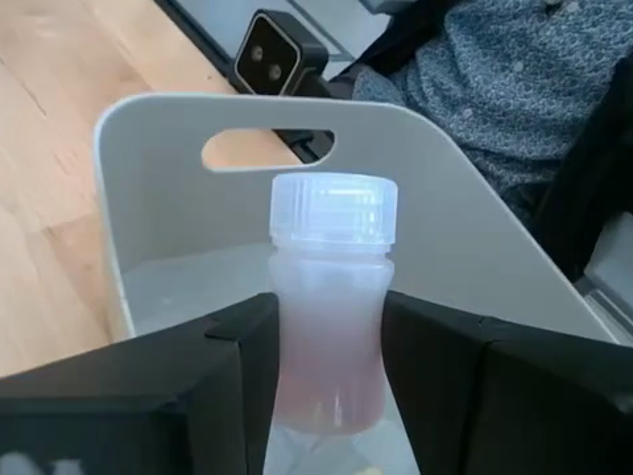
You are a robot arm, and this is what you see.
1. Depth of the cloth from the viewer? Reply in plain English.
Close to 54.8 centimetres.
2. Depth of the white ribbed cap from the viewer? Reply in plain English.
Close to 9.2 centimetres.
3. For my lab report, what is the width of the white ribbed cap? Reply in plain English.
Around 1.6 centimetres, I'd say.
